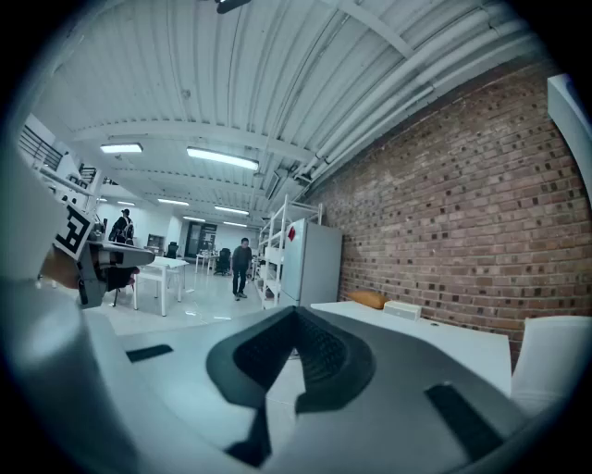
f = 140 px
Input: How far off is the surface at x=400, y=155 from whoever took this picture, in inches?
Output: In this image, the depth of the surface at x=400, y=155 is roughly 41.0 in.
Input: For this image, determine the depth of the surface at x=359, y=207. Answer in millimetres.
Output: The surface at x=359, y=207 sits 1527 mm from the camera.
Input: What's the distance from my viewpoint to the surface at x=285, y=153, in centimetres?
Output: Relative to the camera, the surface at x=285, y=153 sits at a depth of 202.9 cm.
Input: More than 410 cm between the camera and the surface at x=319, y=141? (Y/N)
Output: N
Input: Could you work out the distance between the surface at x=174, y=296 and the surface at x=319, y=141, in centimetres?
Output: From the surface at x=174, y=296 to the surface at x=319, y=141 it is 386.7 cm.
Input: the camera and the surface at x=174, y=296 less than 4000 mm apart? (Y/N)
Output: Y
